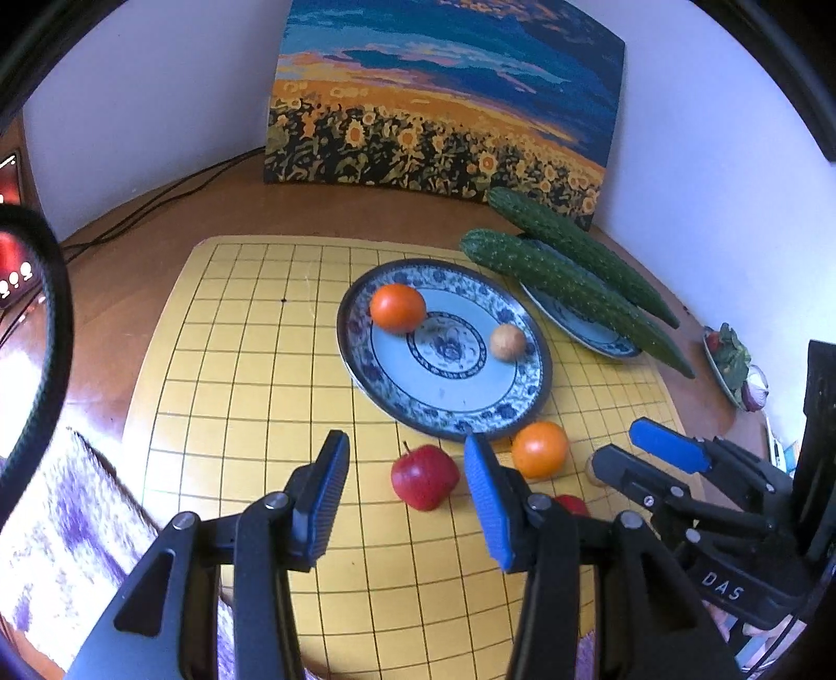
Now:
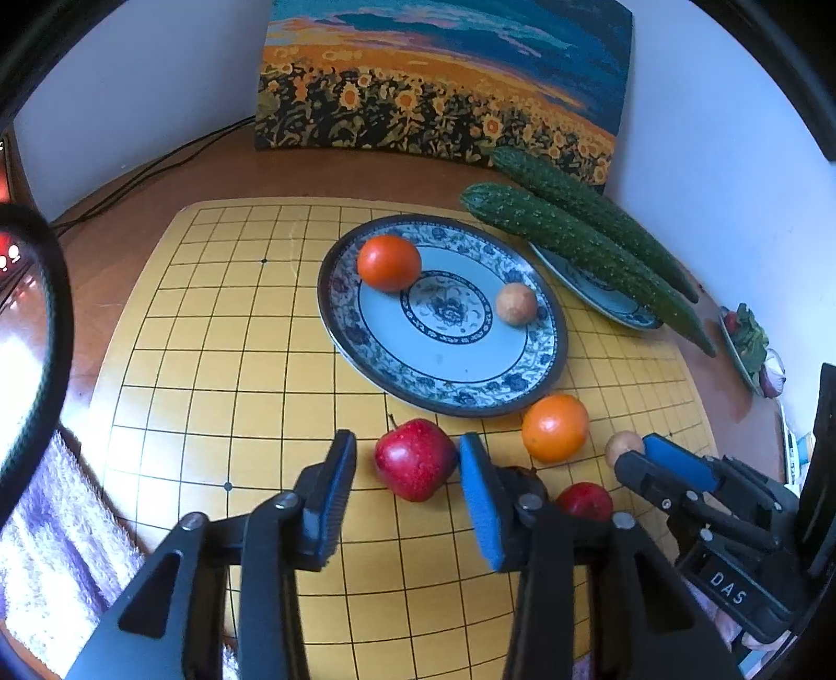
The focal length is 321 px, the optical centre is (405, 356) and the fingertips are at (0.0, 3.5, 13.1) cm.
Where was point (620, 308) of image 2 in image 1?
[602, 339]
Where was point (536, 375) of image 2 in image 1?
[524, 405]
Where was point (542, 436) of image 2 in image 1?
[528, 457]
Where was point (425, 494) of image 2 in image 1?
[433, 504]
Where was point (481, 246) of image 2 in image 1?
[477, 287]
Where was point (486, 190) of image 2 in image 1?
[482, 236]
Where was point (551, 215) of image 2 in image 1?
[540, 259]
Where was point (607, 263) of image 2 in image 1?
[590, 300]
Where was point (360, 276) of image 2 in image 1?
[372, 319]
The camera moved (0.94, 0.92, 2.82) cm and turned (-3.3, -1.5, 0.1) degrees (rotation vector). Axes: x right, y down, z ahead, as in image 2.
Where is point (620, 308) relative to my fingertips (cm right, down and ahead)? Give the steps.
In image 1: (602, 339)
Lens distortion: too large to triangulate
Depth by eye ≈ 23.1 cm
Right of the camera ≈ 18.7 cm
Down from the camera ≈ -4.2 cm
Offset = (right, down, depth) - fingertips = (18.7, -4.2, 23.1) - (0.0, 3.5, 13.1) = (18.7, -7.7, 10.0) cm
Would the fingertips close on that exact spot? no
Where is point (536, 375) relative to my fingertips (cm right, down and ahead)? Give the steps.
In image 1: (524, 405)
Lens distortion: too large to triangulate
Depth by eye ≈ 16.4 cm
Right of the camera ≈ 7.2 cm
Down from the camera ≈ 1.0 cm
Offset = (right, down, depth) - fingertips = (7.2, 1.0, 16.4) - (0.0, 3.5, 13.1) = (7.2, -2.5, 3.3) cm
Would the fingertips close on that exact spot? no
